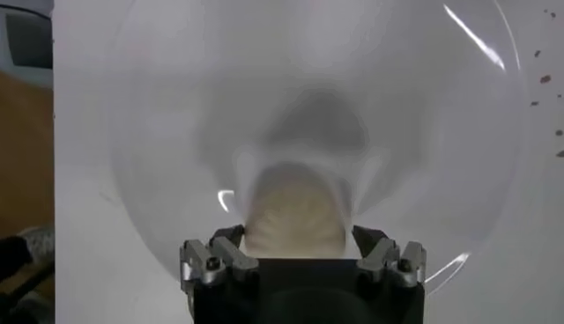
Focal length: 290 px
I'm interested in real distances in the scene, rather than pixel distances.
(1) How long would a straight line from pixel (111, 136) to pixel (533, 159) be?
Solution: 352 millimeters
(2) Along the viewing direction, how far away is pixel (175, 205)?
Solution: Approximately 244 millimeters.
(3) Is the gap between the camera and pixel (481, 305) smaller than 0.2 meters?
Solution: no
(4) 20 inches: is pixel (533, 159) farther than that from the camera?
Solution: no
